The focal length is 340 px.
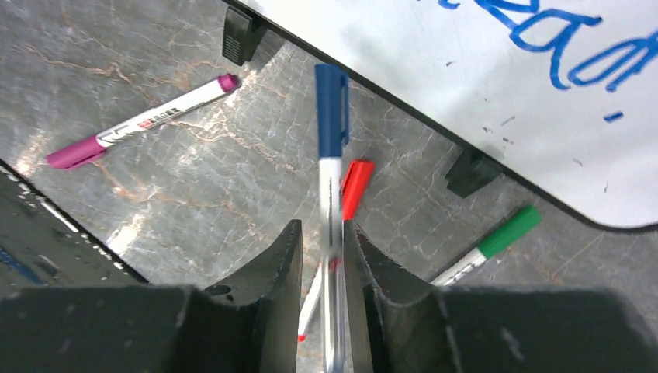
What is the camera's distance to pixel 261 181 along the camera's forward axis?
224 mm

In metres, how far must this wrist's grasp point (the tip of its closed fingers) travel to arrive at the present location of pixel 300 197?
0.078

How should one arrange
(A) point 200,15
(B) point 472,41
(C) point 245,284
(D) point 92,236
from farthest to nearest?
(D) point 92,236 → (A) point 200,15 → (B) point 472,41 → (C) point 245,284

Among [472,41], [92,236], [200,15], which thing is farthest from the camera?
[92,236]

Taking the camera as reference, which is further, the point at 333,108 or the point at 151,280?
the point at 151,280

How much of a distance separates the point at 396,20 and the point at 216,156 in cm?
13.9

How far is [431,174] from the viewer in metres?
0.213

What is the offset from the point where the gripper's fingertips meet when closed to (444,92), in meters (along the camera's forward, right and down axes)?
(0.014, 0.059, -0.064)

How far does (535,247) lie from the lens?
8.60 inches

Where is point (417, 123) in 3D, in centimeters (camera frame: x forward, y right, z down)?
(20.5, 5.5, -4.0)

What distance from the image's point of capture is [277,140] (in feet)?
0.709

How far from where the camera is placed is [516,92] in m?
0.146

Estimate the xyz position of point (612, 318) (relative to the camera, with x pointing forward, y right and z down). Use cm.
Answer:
(3.2, 2.8, 1.3)

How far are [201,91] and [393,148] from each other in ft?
0.405

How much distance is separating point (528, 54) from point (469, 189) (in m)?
0.080

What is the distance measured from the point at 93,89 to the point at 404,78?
0.200m

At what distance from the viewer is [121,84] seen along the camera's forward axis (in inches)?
8.51

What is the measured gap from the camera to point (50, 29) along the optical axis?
0.693ft

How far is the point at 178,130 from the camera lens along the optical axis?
0.723ft

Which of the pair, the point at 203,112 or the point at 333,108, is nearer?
the point at 333,108

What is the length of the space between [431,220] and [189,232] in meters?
0.168

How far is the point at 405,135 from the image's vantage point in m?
0.208

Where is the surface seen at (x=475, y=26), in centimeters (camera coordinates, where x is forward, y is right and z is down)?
(13.2, 5.9, -6.4)

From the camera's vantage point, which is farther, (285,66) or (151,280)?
(151,280)

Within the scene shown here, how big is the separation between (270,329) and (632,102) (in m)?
0.155

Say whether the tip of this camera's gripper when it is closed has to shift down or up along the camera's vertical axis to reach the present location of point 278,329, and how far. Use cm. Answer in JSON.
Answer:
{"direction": "down", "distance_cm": 1.7}

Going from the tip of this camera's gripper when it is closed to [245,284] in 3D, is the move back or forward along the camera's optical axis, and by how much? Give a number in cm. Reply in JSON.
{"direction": "back", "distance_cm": 7.1}
